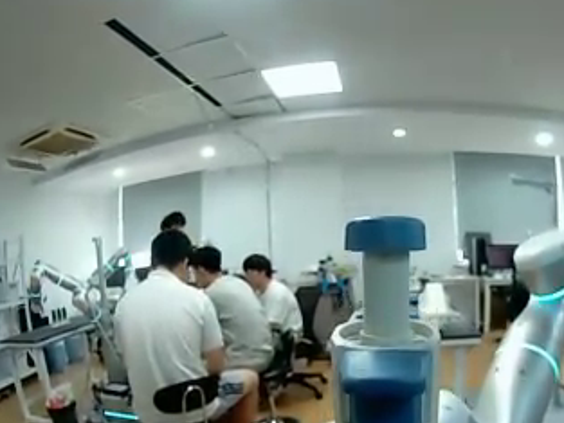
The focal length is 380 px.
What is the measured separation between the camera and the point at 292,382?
9.668ft

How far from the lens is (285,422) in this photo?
2326 mm

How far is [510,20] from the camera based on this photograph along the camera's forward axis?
193.5 centimetres

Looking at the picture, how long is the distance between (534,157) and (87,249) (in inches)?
272.00

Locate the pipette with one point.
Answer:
(384,402)

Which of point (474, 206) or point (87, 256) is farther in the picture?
point (87, 256)

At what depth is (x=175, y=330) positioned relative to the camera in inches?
58.62

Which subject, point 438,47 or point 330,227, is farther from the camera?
point 330,227

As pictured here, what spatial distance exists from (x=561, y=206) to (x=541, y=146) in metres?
1.122

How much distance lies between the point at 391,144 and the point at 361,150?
0.467 metres

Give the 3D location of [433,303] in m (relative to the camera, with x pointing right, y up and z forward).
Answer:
(0.877, -0.524, 2.054)

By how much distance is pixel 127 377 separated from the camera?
259.2 cm

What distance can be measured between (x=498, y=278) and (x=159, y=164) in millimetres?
4771

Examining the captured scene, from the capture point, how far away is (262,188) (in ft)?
18.469

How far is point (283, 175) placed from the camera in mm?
5554

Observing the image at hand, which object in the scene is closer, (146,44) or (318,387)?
(146,44)

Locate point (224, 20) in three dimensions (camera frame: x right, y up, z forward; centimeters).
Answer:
(-42.7, 121.0, 219.0)

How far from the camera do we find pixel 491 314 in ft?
14.297
